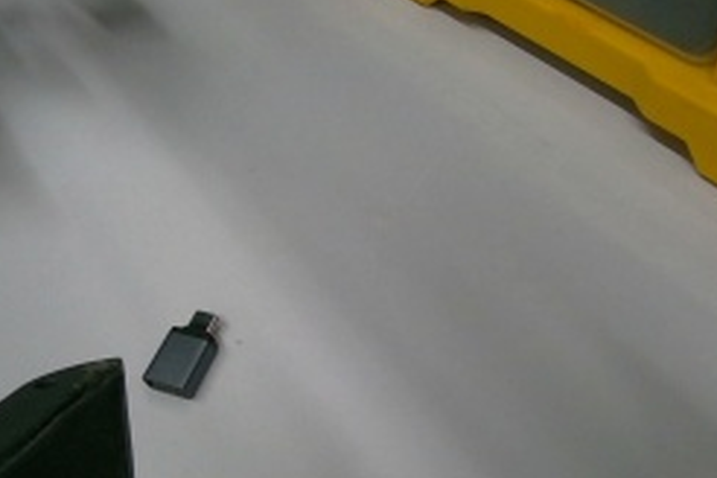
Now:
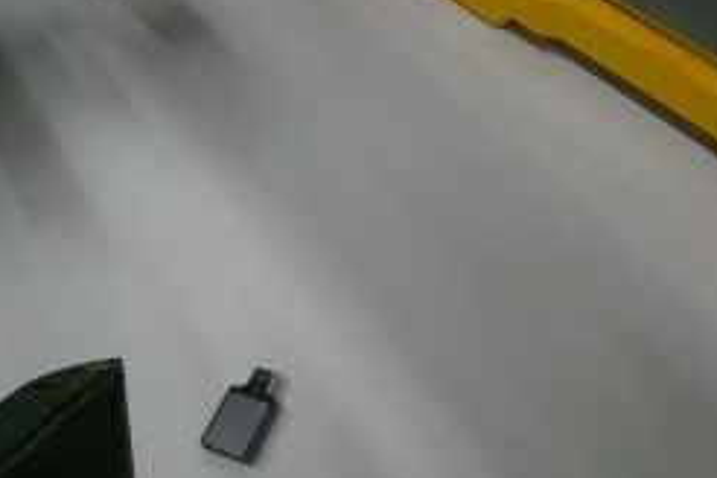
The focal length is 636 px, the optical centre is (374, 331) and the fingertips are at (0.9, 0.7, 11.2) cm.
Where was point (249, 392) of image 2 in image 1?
[189, 331]
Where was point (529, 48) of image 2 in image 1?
[455, 23]
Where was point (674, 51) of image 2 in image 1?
[581, 13]
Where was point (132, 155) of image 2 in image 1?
[79, 132]
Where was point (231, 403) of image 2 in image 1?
[172, 342]
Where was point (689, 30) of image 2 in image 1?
out of view
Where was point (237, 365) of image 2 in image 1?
[178, 308]
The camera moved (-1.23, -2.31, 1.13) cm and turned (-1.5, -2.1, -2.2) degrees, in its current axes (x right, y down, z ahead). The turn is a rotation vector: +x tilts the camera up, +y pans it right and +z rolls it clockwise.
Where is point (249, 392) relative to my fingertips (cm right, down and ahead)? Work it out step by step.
Match in image 1: (189, 331)
Lens distortion: small
With the camera's turn undone = (189, 331) rotated by (1.5, 2.1, 2.2) degrees = (214, 308)
Shift in y = 308 - 392 = -84 px
Pixels from centre = 308 - 331 = -23 px
Depth = (focal length * move down - pixels from centre * move ahead) / shift = (636 * (-2.31) - (-23) * 1.13) / (-84) = (-1469.16 - (-25.99)) / (-84) = -1443.17 / (-84) = 17.2 cm
Right of the camera = (x - centre x) * depth / focal length = (249 - 374) * 17.2 / 636 = -3.4 cm
Down from the camera = (y - centre y) * depth / focal length = (392 - 331) * 17.2 / 636 = 1.6 cm
From the fingertips = (right, down, depth) - fingertips = (-3.4, 1.6, 17.2) - (0.9, 0.7, 11.2) = (-4.3, 0.9, 6.0) cm
Between the fingers? no
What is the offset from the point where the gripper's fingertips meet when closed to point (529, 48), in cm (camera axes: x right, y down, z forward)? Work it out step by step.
Match in image 1: (455, 23)
Lens distortion: small
With the camera's turn undone = (455, 23) rotated by (1.5, 2.1, 2.2) degrees = (492, 4)
Shift in y = 4 - 48 = -44 px
Pixels from centre = 4 - 331 = -327 px
Depth = (focal length * move down - pixels from centre * move ahead) / shift = (636 * (-2.31) - (-327) * 1.13) / (-44) = (-1469.16 - (-369.51)) / (-44) = -1099.65 / (-44) = 25.0 cm
Right of the camera = (x - centre x) * depth / focal length = (529 - 374) * 25.0 / 636 = 6.1 cm
Down from the camera = (y - centre y) * depth / focal length = (48 - 331) * 25.0 / 636 = -11.1 cm
From the fingertips = (right, down, depth) - fingertips = (6.1, -11.1, 25.0) - (0.9, 0.7, 11.2) = (5.2, -11.8, 13.8) cm
Between the fingers? no
